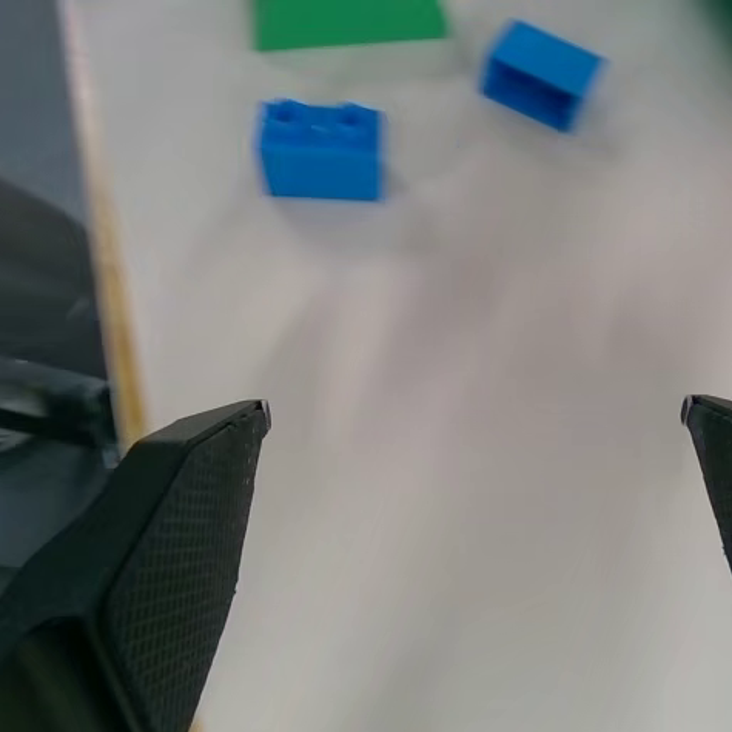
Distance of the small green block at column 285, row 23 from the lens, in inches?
7.8 in from the camera.
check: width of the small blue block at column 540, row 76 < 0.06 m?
yes
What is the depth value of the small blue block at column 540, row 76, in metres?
I'd say 0.178 m.
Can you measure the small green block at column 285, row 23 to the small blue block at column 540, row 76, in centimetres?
~8.7 cm
